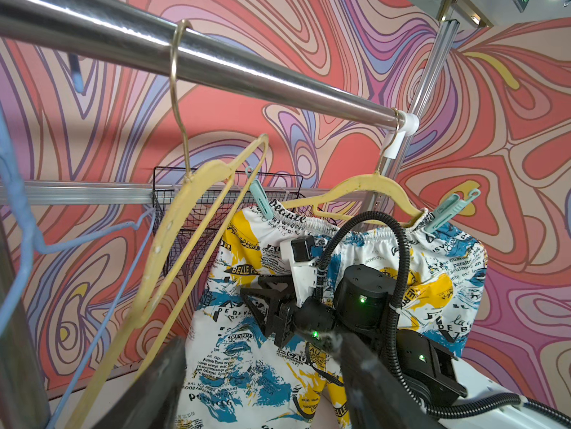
1. What is the Euclidean distance from the gripper fingertips to the printed cloth at pixel (x=255, y=385)?
roughly 17.6 inches
